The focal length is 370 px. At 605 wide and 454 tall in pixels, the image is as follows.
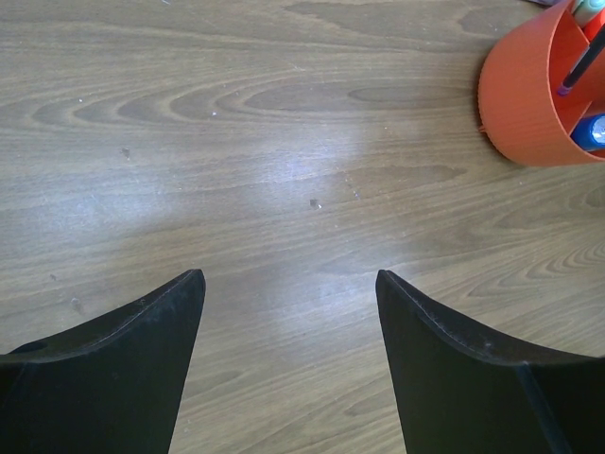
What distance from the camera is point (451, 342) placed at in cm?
7.7

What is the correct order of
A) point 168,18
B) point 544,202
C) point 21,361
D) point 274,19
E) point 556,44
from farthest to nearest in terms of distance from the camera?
1. point 544,202
2. point 556,44
3. point 274,19
4. point 168,18
5. point 21,361

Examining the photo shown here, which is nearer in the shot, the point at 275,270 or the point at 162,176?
the point at 162,176

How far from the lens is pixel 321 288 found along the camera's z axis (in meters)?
0.33

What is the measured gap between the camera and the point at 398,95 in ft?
1.15

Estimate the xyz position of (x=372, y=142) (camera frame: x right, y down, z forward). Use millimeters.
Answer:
(63, -82, 341)

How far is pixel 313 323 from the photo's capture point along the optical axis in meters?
0.32

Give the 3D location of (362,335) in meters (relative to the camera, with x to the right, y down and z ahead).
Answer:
(0.053, 0.096, 0.342)

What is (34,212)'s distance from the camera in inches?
9.58

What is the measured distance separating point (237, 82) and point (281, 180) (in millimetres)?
84

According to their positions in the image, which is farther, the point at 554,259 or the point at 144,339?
the point at 554,259

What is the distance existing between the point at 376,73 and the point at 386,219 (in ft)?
0.45

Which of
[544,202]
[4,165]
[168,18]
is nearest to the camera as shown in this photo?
[4,165]

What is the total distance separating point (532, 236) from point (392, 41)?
10.70 inches

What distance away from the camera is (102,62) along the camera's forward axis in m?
0.26

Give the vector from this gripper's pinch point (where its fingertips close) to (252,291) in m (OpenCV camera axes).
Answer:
(-0.036, 0.030, 0.152)

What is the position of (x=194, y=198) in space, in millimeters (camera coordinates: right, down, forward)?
(-84, -25, 282)

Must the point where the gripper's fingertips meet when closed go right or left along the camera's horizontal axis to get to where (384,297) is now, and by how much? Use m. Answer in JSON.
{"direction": "right", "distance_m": 0.036}

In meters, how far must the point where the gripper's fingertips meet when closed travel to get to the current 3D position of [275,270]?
0.16

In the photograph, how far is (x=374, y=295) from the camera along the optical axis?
0.35 metres

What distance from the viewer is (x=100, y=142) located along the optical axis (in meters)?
0.26

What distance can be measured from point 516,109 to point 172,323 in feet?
1.14

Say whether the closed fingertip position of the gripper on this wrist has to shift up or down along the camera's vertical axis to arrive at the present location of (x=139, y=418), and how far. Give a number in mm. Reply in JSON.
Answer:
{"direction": "down", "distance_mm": 29}

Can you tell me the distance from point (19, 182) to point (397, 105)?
0.31m

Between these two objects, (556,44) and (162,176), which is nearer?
(162,176)

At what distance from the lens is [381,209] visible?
346mm

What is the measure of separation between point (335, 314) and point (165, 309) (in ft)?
0.77
